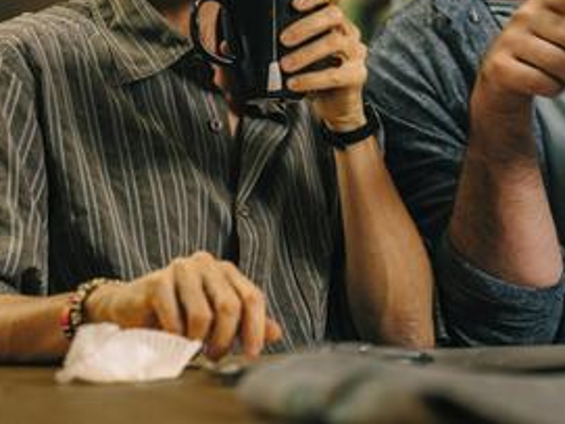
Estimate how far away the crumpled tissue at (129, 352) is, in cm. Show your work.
Edges: (66, 353), (199, 352)
True span ≈ 7.8 cm
Span in pixels = √((199 − 66)² + (353 − 352)²) = 133 px
Focal length ≈ 1900 px
Depth = focal length × true span / span in pixels = 1900 × 7.8 / 133 = 111.4 cm
